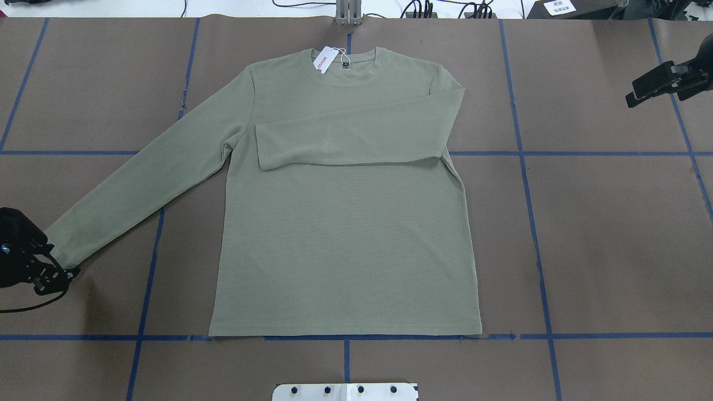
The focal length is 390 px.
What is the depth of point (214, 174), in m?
0.871
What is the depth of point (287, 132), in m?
0.907
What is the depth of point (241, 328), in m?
0.756
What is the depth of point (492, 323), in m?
0.768
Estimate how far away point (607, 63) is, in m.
0.995
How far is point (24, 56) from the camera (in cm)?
98.1
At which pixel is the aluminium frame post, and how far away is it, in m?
(348, 12), 0.990 m
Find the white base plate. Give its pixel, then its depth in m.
(351, 391), 0.704 m
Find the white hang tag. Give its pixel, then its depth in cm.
(326, 57), 98.4 cm
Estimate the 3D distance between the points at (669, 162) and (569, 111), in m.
0.249
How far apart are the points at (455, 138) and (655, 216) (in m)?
0.464
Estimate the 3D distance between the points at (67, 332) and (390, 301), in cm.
63.2
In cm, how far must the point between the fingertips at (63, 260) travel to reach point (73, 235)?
6.1
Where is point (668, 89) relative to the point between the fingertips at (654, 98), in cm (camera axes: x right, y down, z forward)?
-3.3, 0.6, -6.9
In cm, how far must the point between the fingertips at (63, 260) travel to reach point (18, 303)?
11.3
